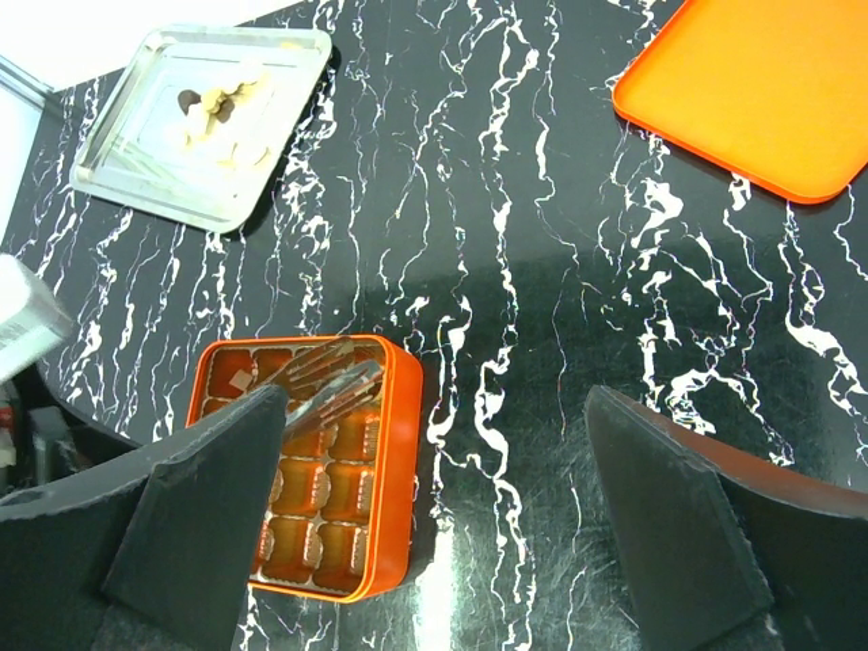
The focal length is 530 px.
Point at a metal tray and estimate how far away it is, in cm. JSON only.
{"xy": [133, 162], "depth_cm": 66.9}
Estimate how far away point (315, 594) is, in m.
0.35
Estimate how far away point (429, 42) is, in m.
0.54
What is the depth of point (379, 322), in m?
0.46
